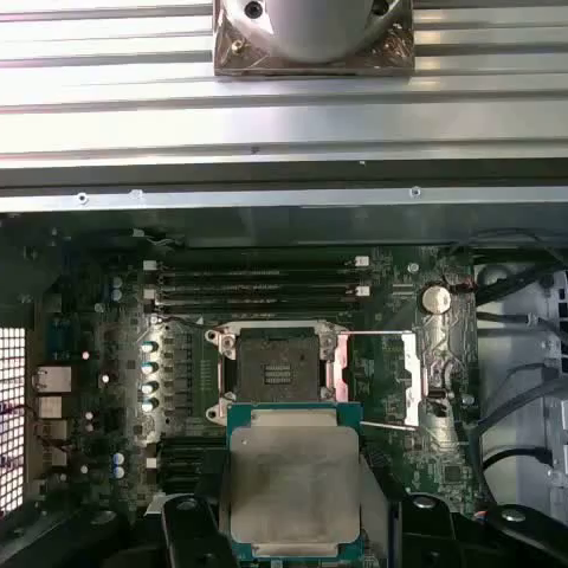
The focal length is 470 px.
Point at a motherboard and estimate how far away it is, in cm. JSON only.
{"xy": [140, 322], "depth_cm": 33.9}
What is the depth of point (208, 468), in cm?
14.3
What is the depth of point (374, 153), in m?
0.370
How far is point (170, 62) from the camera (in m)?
0.381
